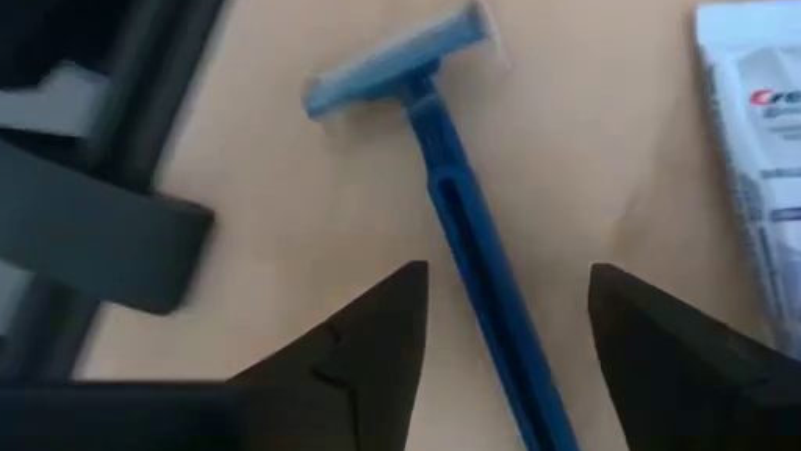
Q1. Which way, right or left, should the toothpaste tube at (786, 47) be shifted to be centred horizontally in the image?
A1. Left

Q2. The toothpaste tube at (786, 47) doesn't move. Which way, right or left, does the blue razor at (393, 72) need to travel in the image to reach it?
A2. Right

